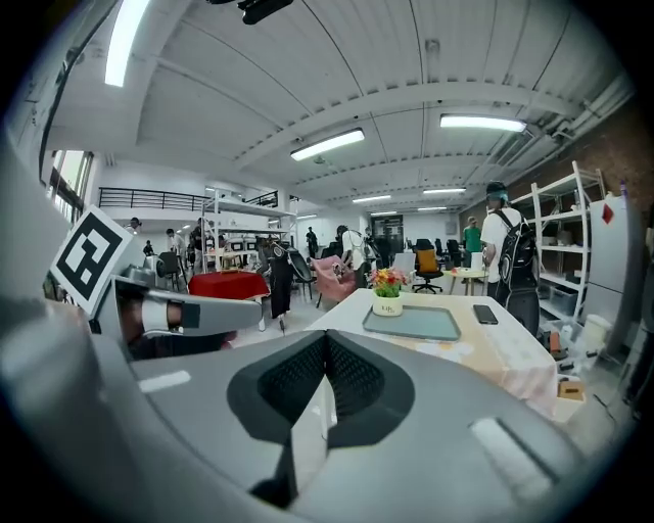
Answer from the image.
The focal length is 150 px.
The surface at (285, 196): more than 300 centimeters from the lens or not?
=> yes
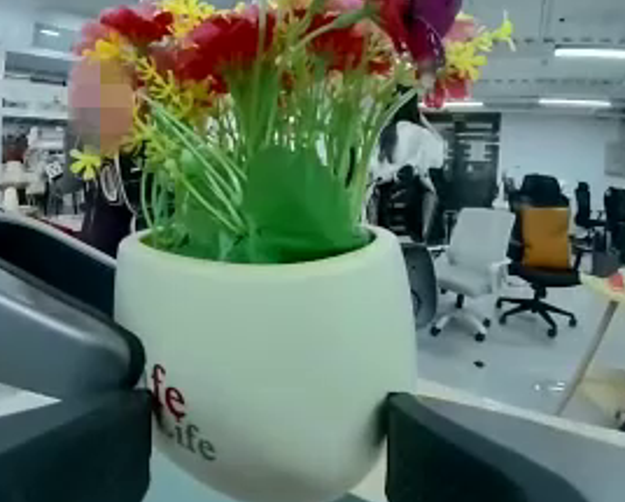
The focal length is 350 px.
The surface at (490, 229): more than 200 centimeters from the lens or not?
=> yes
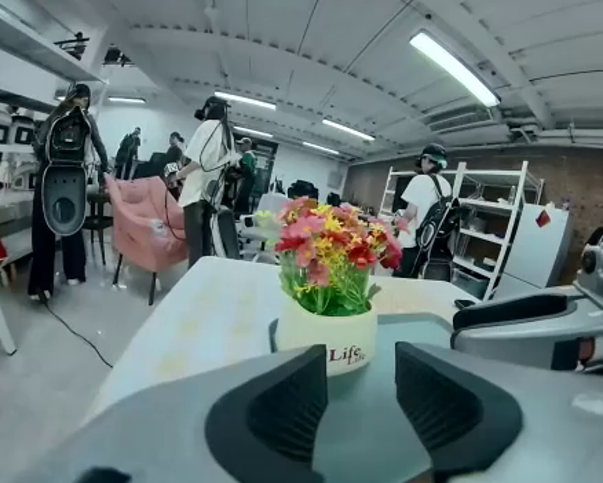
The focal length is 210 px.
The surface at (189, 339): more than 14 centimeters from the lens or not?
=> yes
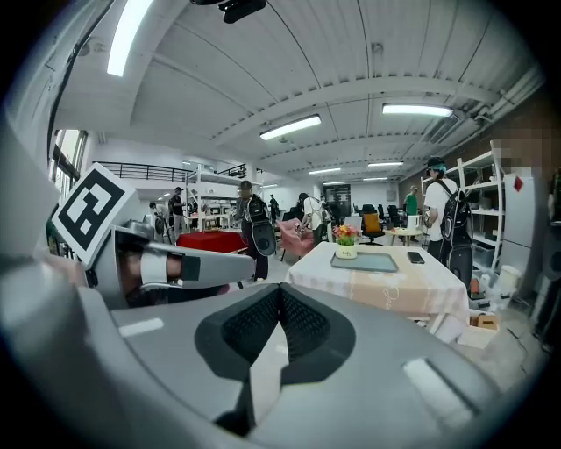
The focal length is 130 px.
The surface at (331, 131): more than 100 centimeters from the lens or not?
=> yes
